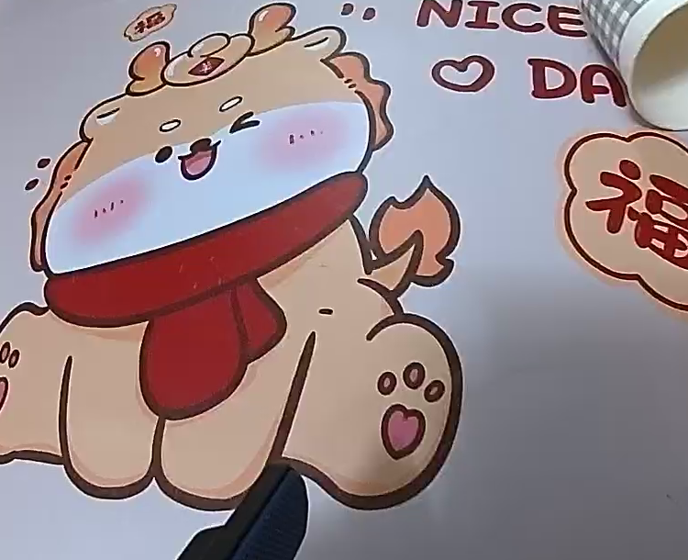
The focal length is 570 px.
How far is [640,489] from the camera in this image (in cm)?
14.7

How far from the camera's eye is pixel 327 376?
0.606 feet

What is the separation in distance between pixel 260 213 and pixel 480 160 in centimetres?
9.1

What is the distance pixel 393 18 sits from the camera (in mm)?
288

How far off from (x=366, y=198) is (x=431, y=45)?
10.6 centimetres

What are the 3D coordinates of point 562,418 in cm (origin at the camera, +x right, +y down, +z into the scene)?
(6.8, 4.4, 16.4)

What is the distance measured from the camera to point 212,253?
219mm

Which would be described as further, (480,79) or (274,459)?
(480,79)

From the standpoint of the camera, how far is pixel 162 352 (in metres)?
0.20

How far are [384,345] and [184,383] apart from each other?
7.2cm

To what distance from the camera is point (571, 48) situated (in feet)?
0.85

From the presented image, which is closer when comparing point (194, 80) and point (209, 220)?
point (209, 220)

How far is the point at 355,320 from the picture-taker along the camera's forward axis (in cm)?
19.4

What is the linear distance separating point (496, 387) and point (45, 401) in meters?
0.17

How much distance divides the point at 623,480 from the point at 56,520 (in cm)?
19.6

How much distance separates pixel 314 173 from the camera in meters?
0.23

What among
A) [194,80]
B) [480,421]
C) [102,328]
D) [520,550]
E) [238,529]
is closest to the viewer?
[238,529]

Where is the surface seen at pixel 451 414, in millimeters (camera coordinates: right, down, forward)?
(33, 42, 171)

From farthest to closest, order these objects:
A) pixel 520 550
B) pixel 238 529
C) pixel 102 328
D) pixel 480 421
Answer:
pixel 102 328 > pixel 480 421 > pixel 520 550 > pixel 238 529

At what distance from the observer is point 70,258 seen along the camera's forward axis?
0.23 m

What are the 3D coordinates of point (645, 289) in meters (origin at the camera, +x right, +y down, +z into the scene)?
(0.107, 0.002, 0.182)

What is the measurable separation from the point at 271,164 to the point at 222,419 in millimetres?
110

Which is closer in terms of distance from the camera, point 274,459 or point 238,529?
point 238,529
